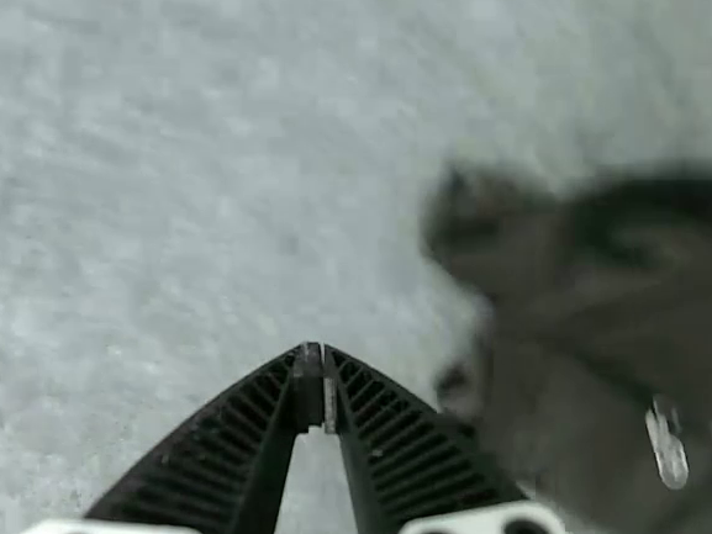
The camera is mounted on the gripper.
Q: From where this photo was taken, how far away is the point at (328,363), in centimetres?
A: 12.6 centimetres.
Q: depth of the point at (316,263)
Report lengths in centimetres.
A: 18.8 centimetres.
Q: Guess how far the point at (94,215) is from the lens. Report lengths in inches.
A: 7.0 inches.
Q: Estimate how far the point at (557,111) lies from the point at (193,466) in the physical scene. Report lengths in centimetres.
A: 15.2 centimetres.
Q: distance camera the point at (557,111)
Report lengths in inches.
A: 7.1 inches.
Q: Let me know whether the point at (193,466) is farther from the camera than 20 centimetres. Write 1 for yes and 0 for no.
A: 0
